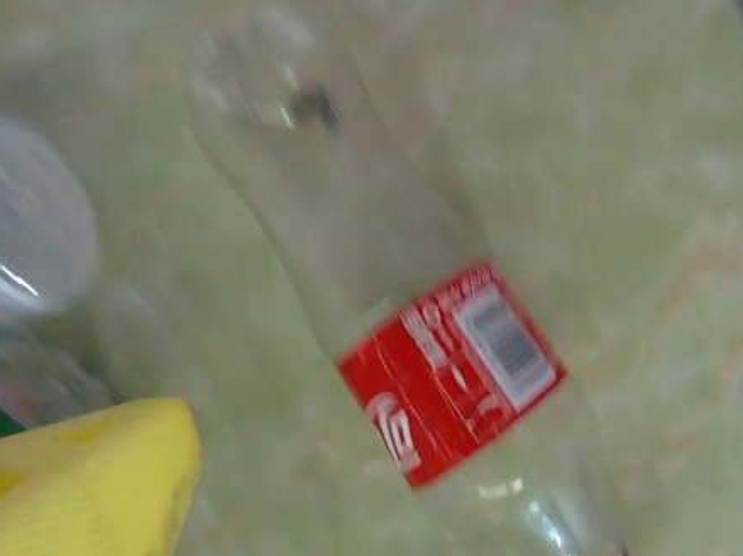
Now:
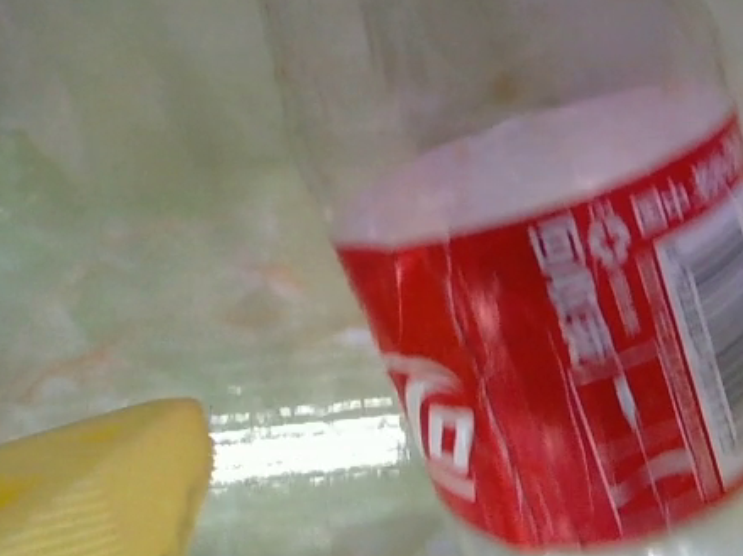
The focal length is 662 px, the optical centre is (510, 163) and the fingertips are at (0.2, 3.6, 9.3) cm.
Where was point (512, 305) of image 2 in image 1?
[402, 352]
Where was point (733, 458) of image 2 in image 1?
[518, 397]
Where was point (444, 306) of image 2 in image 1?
[380, 363]
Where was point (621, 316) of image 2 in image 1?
[446, 343]
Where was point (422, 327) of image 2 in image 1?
[375, 377]
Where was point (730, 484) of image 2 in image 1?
[520, 410]
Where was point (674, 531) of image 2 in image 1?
[501, 437]
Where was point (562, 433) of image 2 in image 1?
[438, 400]
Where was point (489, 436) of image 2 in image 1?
[413, 416]
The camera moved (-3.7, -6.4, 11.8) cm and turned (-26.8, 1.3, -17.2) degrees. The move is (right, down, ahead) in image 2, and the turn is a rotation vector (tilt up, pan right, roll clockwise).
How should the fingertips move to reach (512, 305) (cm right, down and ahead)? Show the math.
In image 1: (402, 352)
Lens distortion: small
With the camera's turn undone = (402, 352) rotated by (26.8, -1.3, 17.2) degrees = (384, -2)
Shift in y = -2 - 305 = -307 px
Pixels from centre = -2 - 163 = -165 px
Depth = (focal length * move down - pixels from centre * move ahead) / shift = (662 * (-6.4) - (-165) * 11.8) / (-307) = (-4236.8 - (-1947)) / (-307) = -2289.8 / (-307) = 7.5 cm
Right of the camera = (x - centre x) * depth / focal length = (512 - 510) * 7.5 / 662 = 0.0 cm
Down from the camera = (y - centre y) * depth / focal length = (305 - 163) * 7.5 / 662 = 1.6 cm
Offset = (right, down, depth) - fingertips = (0.0, 1.6, 7.5) - (0.2, 3.6, 9.3) = (-0.2, -2.0, -1.8) cm
If I closed now, would that point be between the fingertips? no
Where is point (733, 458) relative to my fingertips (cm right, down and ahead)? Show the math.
In image 1: (518, 397)
Lens distortion: small
With the camera's turn undone = (518, 397) rotated by (26.8, -1.3, 17.2) degrees = (482, 72)
Shift in y = 72 - 458 = -386 px
Pixels from centre = 72 - 163 = -91 px
Depth = (focal length * move down - pixels from centre * move ahead) / shift = (662 * (-6.4) - (-91) * 11.8) / (-386) = (-4236.8 - (-1073.8)) / (-386) = -3163 / (-386) = 8.2 cm
Right of the camera = (x - centre x) * depth / focal length = (733 - 510) * 8.2 / 662 = 2.8 cm
Down from the camera = (y - centre y) * depth / focal length = (458 - 163) * 8.2 / 662 = 3.7 cm
Offset = (right, down, depth) - fingertips = (2.8, 3.7, 8.2) - (0.2, 3.6, 9.3) = (2.6, 0.1, -1.1) cm
If I closed now, would that point be between the fingertips? maybe
